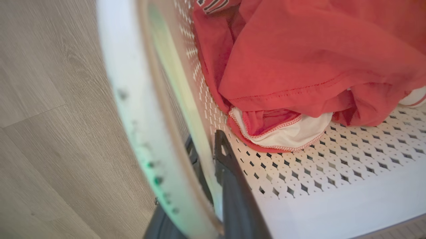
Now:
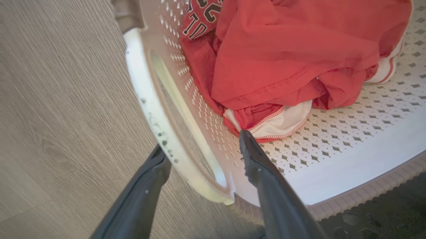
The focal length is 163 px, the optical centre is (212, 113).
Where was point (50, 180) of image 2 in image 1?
[68, 85]
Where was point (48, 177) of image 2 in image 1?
[66, 83]
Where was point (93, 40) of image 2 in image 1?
out of view
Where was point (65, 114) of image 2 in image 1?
[89, 31]
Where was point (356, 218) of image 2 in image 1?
hidden
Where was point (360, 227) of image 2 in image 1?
hidden
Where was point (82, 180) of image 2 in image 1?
[93, 89]
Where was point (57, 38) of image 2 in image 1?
out of view
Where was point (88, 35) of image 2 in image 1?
out of view
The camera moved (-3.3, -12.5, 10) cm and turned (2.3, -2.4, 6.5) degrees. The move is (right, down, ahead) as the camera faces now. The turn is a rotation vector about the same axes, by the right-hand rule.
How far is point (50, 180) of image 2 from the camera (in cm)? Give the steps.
Match in image 1: (68, 85)
Lens distortion: too large to triangulate
Depth ~ 26.1 cm
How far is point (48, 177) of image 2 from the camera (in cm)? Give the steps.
Match in image 1: (66, 83)
Lens distortion: too large to triangulate
Depth ~ 25.9 cm
